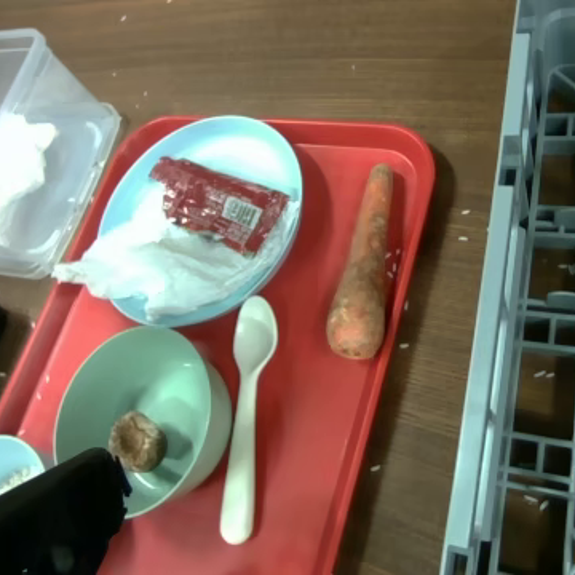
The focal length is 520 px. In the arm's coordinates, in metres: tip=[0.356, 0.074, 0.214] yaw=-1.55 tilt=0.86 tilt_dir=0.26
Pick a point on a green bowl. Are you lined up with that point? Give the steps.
Green bowl: at (147, 374)
Spot straight below the gripper: (448, 490)
Gap right in the image ≈ -0.220 m
Gap up in the image ≈ 0.078 m
Image right, in the arm's axes = (cos(yaw), sin(yaw)) = (cos(-1.55), sin(-1.55)) = (0.021, -1.000)
Image up, in the arm's axes = (-sin(yaw), cos(yaw)) = (1.000, 0.021)
Move = gap right * image right + gap up * image up = -0.220 * (0.021, -1.000) + 0.078 * (1.000, 0.021) = (0.073, 0.222) m
New position = tip + move = (0.356, 0.074) + (0.073, 0.222) = (0.429, 0.296) m
Length of the move = sqrt(0.073^2 + 0.222^2) = 0.234 m
Lined up (within 0.02 m)? 0.234 >= 0.02, so no
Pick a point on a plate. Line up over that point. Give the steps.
Plate: at (229, 142)
Spot straight below the gripper: (448, 490)
Gap right in the image ≈ -0.182 m
Gap up in the image ≈ 0.276 m
Image right, in the arm's axes = (cos(yaw), sin(yaw)) = (cos(-1.55), sin(-1.55)) = (0.021, -1.000)
Image up, in the arm's axes = (-sin(yaw), cos(yaw)) = (1.000, 0.021)
Move = gap right * image right + gap up * image up = -0.182 * (0.021, -1.000) + 0.276 * (1.000, 0.021) = (0.272, 0.188) m
New position = tip + move = (0.356, 0.074) + (0.272, 0.188) = (0.628, 0.262) m
Length of the move = sqrt(0.272^2 + 0.188^2) = 0.331 m
Lined up before the move (within 0.02 m)? 0.331 >= 0.02, so no
